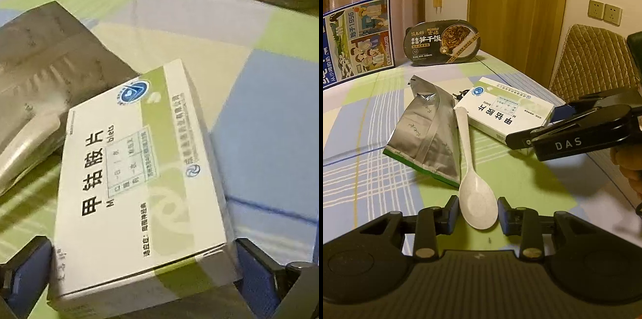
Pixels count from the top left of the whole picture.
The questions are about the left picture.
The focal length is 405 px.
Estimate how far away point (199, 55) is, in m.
0.317
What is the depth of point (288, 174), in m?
0.218
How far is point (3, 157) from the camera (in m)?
0.199
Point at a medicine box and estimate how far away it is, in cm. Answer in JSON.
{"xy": [143, 185], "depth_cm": 13.8}
